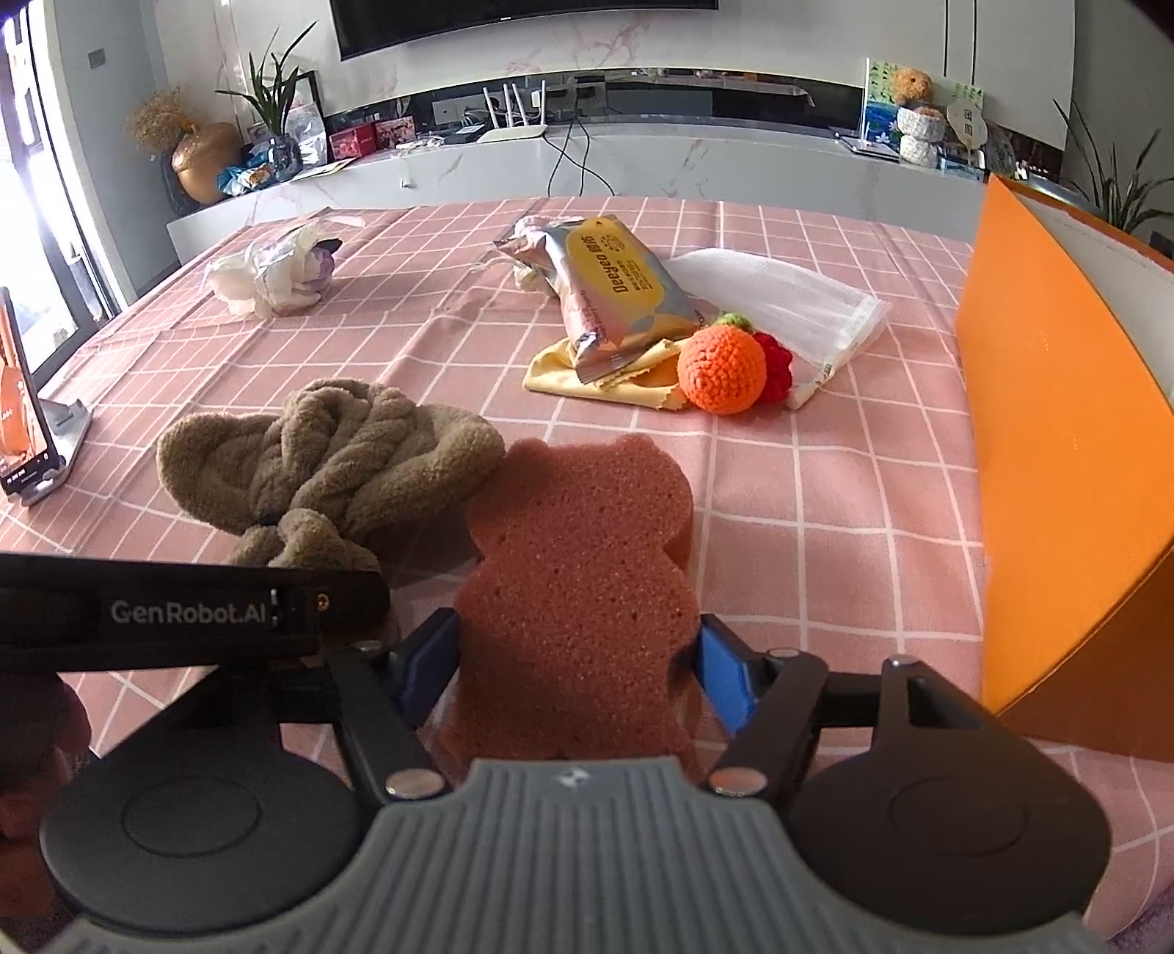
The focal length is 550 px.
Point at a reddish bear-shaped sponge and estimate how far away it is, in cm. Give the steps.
Position in the image: (577, 610)
Opposite edges: (459, 592), (697, 604)
Size in pixels = √((697 − 459)² + (604 − 592)²) = 238 px
Physical size ≈ 5.9 cm
Distance = focal length × physical size ÷ size in pixels = 550 × 5.9 ÷ 238 = 13.6 cm
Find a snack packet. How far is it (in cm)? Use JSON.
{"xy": [621, 303], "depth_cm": 27.2}
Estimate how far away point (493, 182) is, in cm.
140.7
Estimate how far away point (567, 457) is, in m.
0.166
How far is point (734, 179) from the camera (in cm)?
125.8
